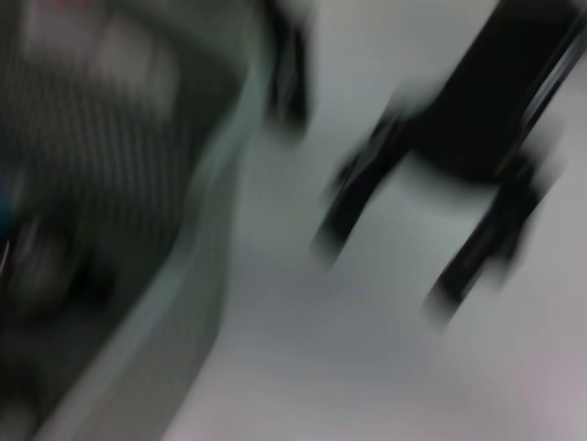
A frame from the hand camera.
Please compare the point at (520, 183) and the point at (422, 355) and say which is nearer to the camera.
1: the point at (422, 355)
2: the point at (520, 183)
2
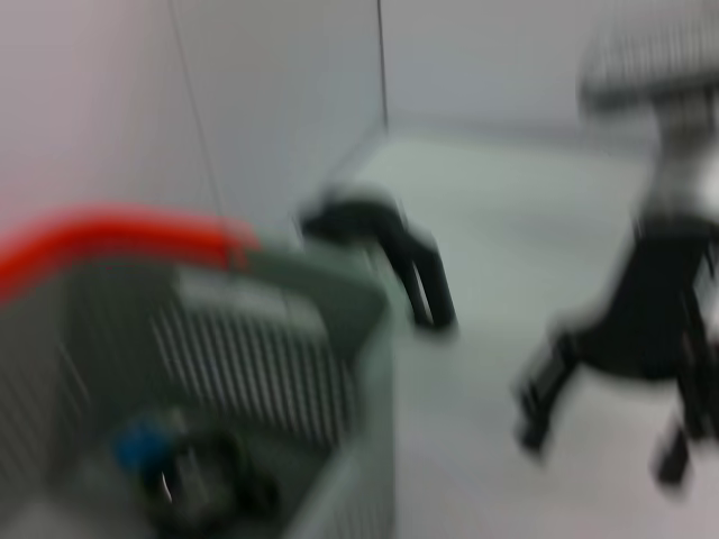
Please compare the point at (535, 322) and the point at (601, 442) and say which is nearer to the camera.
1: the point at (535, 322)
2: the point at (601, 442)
2
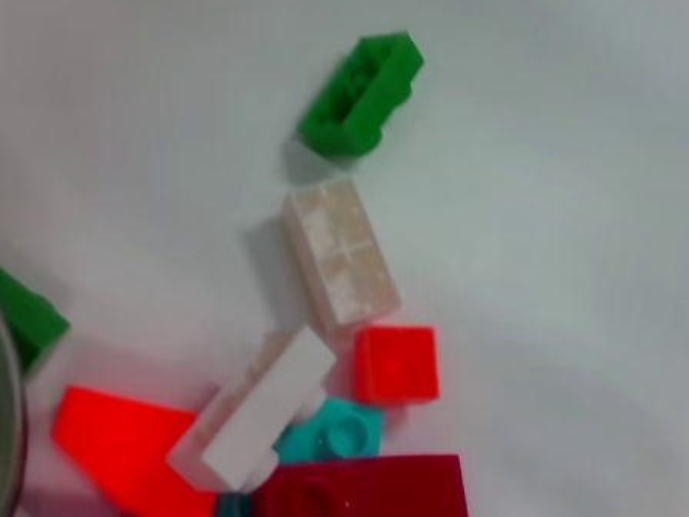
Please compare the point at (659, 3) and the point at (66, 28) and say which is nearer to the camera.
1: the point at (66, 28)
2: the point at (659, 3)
1
